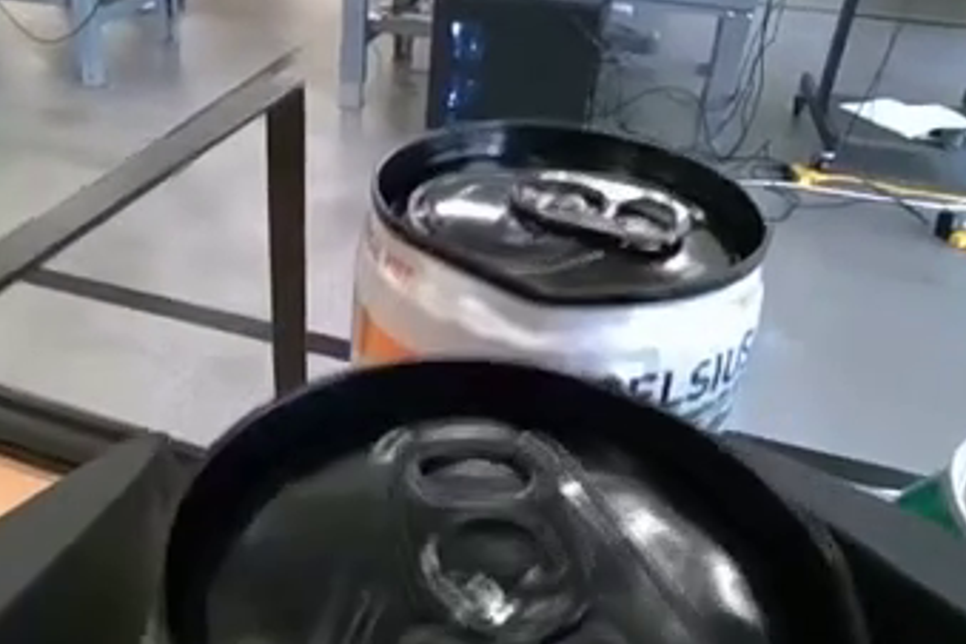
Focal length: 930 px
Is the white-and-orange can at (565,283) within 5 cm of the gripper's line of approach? Yes.
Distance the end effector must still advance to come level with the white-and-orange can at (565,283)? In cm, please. 1.5 cm.
